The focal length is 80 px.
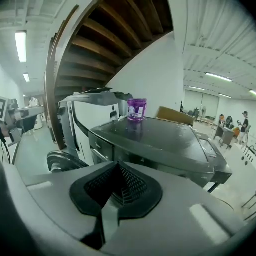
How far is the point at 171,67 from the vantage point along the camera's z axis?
1100 millimetres

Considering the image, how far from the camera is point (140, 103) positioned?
55.1cm

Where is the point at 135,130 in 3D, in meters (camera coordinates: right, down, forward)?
(0.044, 0.013, 0.429)

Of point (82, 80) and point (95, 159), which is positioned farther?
point (82, 80)

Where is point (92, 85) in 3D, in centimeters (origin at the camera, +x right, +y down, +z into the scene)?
(-85.2, -105.9, 157.5)

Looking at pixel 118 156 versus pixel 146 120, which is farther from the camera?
pixel 146 120

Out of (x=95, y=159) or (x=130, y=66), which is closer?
(x=95, y=159)

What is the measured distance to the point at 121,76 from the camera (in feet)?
4.988

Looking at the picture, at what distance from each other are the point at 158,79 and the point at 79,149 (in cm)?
173.2

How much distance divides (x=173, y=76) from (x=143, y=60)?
2.232 ft

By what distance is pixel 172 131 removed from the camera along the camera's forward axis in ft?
1.429

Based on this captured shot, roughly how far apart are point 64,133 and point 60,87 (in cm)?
106.8

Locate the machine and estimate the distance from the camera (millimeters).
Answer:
(159, 142), 316 millimeters

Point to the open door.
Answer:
(61, 161)

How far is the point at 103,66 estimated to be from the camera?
1186 mm

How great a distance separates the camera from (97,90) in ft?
2.190

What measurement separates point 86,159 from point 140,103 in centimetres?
82.3

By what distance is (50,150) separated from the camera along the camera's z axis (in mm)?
1170

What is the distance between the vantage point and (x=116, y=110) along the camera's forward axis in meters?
0.836
